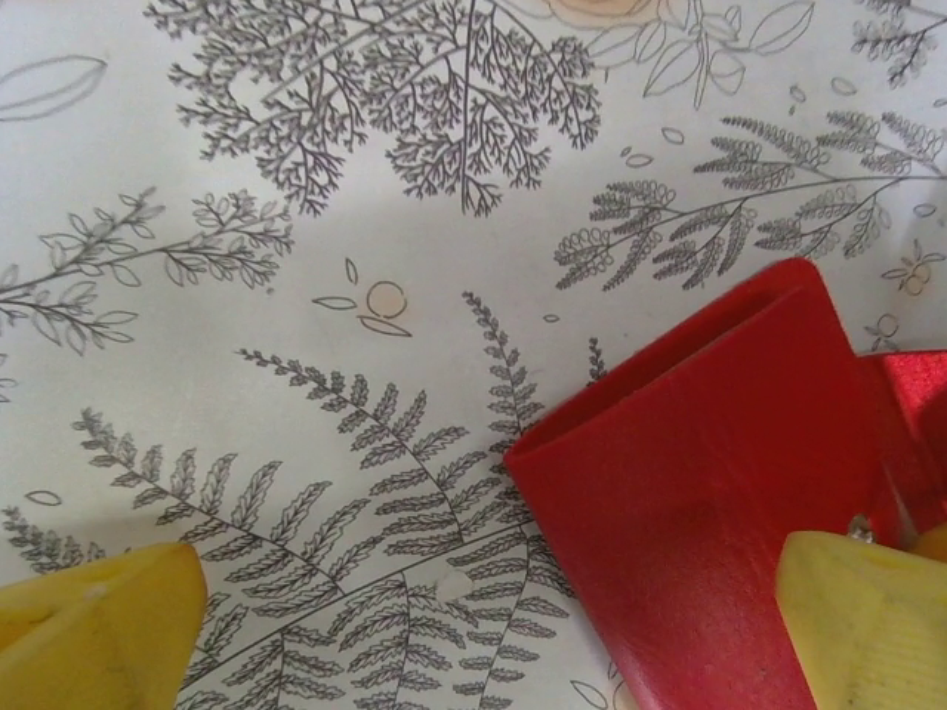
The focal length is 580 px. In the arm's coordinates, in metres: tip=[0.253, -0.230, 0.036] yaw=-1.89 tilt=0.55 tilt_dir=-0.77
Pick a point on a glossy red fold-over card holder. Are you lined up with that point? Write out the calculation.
Glossy red fold-over card holder: pixel (669, 481)
Where the gripper would land: (461, 532)
Error right in the image ≈ 0.037 m
Error up in the image ≈ 0.011 m
Image right, in the arm's axes = (cos(yaw), sin(yaw)) = (cos(-1.89), sin(-1.89)) = (-0.314, -0.949)
Image up, in the arm's axes = (-sin(yaw), cos(yaw)) = (0.949, -0.314)
Move = error right · image right + error up · image up = 0.037 · (-0.314, -0.949) + 0.011 · (0.949, -0.314) = (-0.001, -0.039) m
Goal = tip + move = (0.253, -0.230) + (-0.001, -0.039) = (0.252, -0.269) m
Length of the move = √((-0.001)² + (-0.039)²) = 0.039 m
Lined up (within 0.02 m)? 0.039 ≥ 0.02, so no
